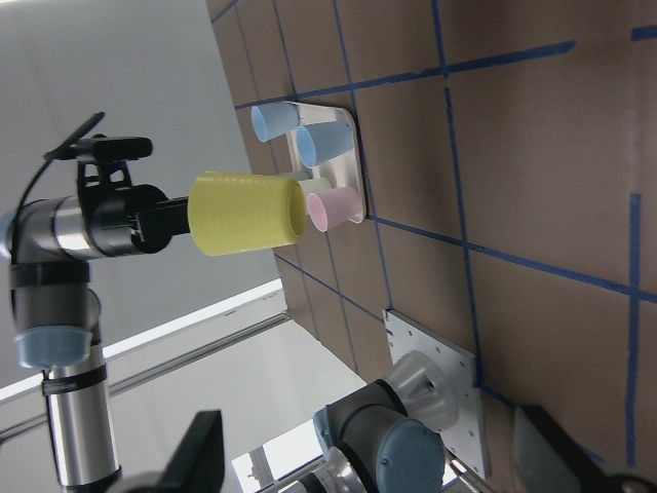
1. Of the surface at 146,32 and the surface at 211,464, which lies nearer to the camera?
the surface at 211,464
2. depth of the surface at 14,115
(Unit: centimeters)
about 164cm
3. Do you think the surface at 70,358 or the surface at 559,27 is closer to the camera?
the surface at 559,27
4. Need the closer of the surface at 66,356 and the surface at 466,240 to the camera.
the surface at 66,356
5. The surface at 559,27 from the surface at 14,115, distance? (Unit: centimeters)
about 180cm
